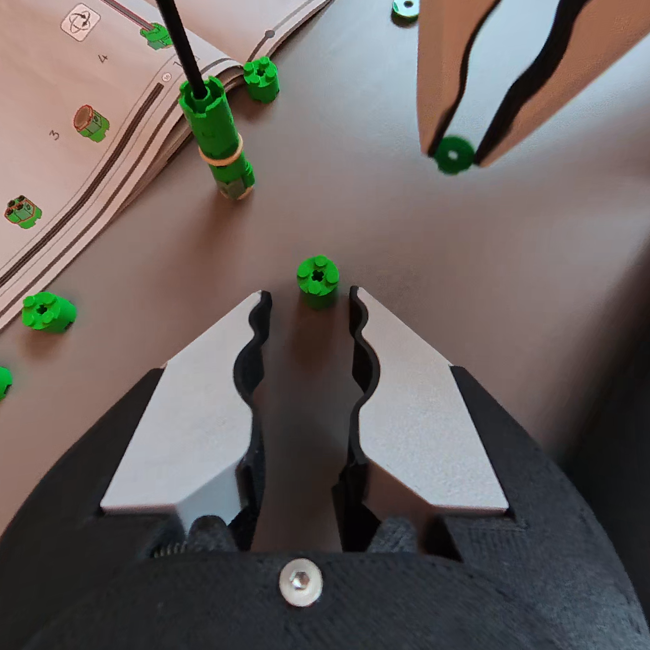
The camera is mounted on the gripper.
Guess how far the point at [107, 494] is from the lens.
6.4 cm.
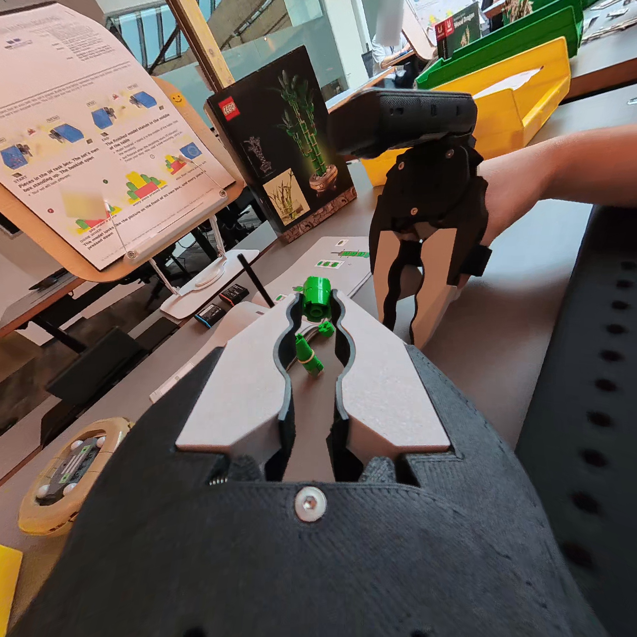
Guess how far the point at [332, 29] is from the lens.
499.0 cm.
